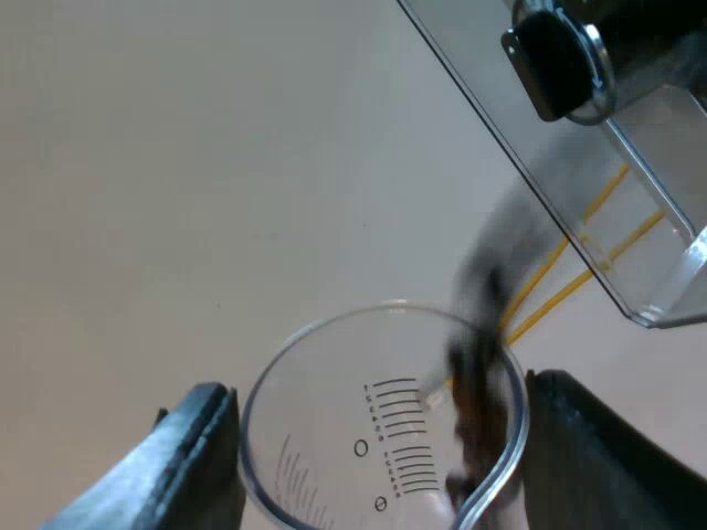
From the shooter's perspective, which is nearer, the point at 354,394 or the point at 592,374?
the point at 354,394

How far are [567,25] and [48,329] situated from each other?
73.7 centimetres

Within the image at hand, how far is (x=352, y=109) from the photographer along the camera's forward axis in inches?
32.00

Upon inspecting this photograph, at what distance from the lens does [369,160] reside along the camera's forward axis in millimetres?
827

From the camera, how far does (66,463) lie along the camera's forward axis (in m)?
0.76

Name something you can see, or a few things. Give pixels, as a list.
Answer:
- bean hopper [653,210]
- measuring glass [333,442]

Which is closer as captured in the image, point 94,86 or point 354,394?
point 354,394

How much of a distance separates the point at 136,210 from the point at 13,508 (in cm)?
35.9

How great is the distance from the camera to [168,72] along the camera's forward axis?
2.462 feet

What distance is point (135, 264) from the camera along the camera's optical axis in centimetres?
76.4

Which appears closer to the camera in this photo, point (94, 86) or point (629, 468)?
point (629, 468)

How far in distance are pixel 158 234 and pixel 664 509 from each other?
29.32 inches

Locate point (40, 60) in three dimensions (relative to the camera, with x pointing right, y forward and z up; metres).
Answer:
(-0.343, 0.719, 0.236)

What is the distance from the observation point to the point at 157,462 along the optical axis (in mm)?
88

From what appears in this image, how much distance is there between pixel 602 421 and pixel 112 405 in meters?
0.76

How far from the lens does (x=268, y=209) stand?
2.600 feet

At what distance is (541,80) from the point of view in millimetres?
139

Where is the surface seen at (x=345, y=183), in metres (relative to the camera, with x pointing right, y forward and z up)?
(-0.021, 0.820, 0.120)
